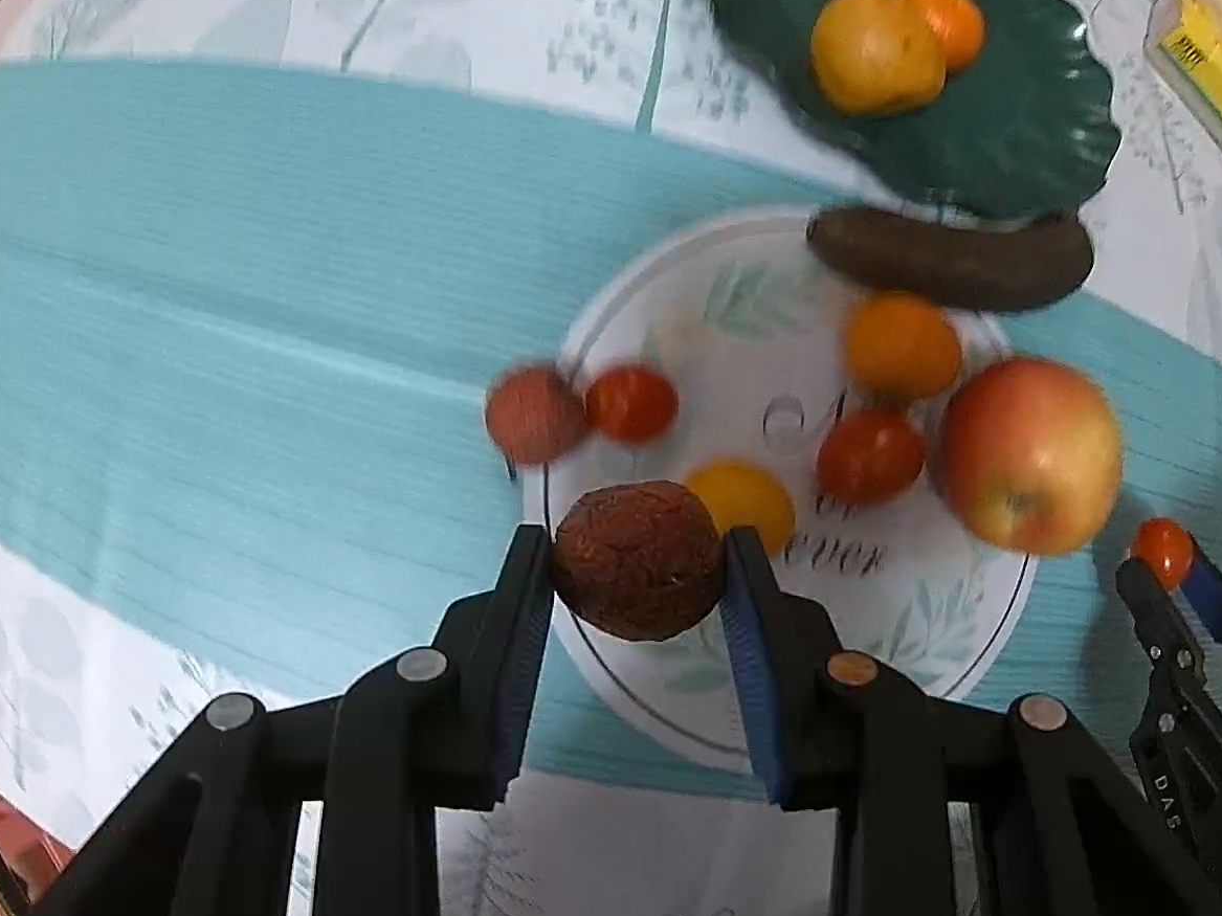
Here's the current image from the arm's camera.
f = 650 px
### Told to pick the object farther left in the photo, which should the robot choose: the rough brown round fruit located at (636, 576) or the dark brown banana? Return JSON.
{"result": "the rough brown round fruit"}

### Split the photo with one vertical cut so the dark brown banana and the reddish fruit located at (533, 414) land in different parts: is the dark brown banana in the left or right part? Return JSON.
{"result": "right"}

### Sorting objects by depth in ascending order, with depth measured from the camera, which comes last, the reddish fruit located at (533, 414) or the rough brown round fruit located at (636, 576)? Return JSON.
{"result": "the reddish fruit"}

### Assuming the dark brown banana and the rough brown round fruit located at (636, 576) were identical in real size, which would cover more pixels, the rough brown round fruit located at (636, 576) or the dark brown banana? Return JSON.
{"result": "the rough brown round fruit"}

